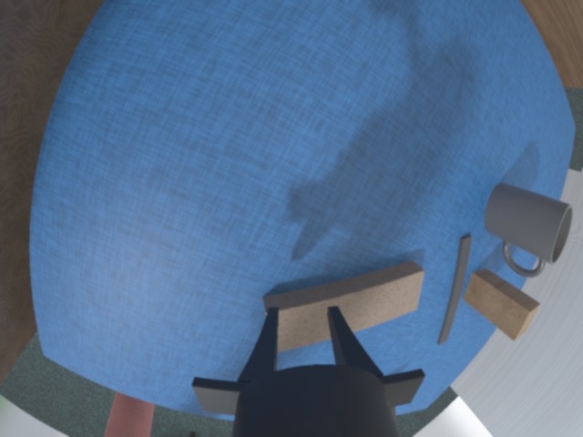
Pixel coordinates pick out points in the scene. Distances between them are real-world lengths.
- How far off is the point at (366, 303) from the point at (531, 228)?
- 19.7 cm
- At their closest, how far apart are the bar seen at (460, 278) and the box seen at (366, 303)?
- 7.4 cm
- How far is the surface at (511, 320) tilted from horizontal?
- 90°
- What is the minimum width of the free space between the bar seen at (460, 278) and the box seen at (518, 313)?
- 1.4 cm
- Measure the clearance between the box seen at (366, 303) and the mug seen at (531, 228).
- 12.4 cm
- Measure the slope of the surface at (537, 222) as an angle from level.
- 90°
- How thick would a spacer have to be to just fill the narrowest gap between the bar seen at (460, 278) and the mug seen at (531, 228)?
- 3.3 cm
